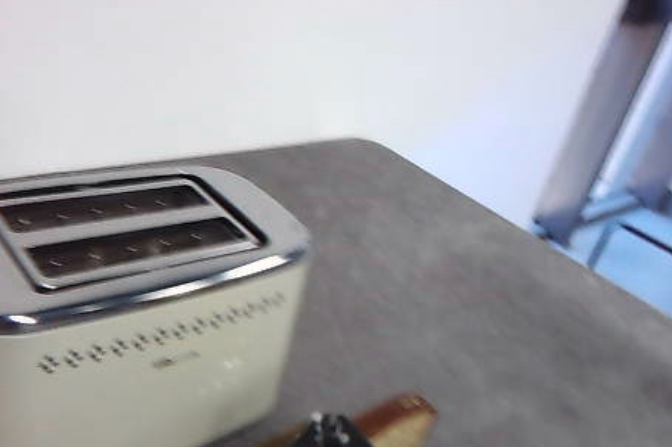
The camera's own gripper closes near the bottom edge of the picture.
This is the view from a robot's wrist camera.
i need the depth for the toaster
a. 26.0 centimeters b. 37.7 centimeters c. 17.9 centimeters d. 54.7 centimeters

b.

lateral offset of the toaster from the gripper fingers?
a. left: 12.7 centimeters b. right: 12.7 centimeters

a.

